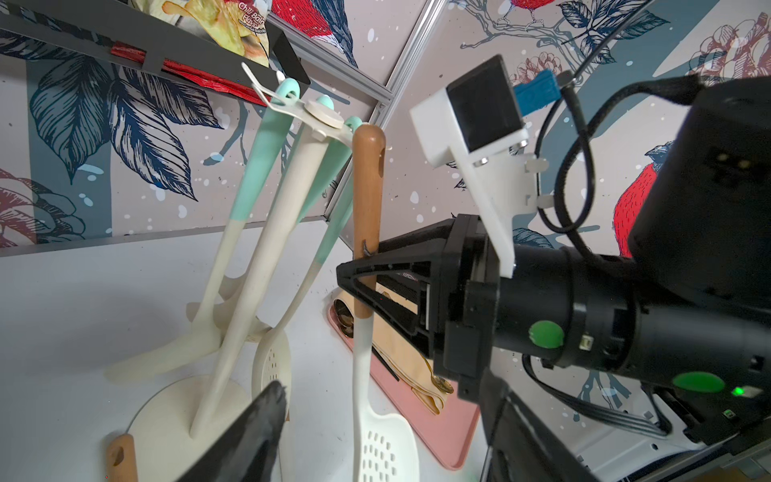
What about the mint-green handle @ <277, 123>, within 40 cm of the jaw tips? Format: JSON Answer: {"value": true}
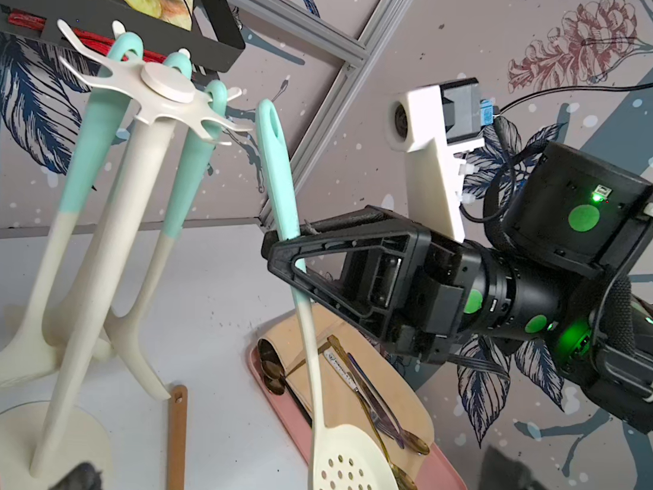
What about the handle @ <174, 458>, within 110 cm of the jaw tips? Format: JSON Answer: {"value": true}
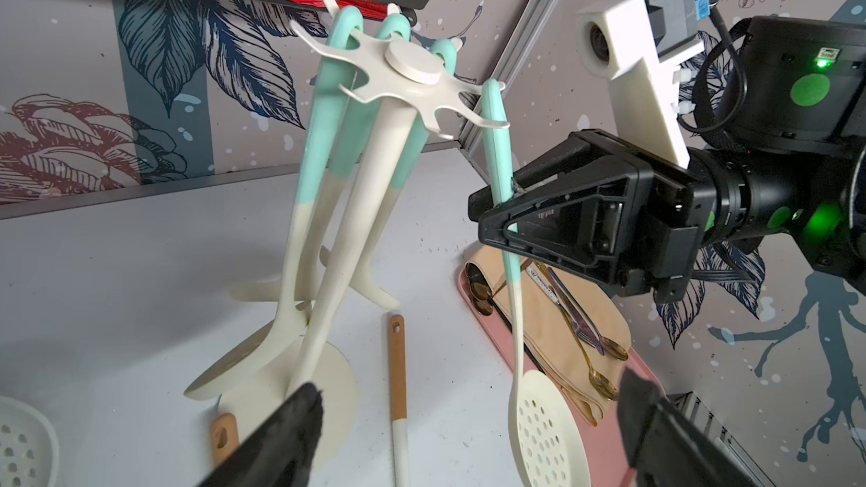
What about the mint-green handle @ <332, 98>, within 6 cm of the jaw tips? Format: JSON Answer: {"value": false}
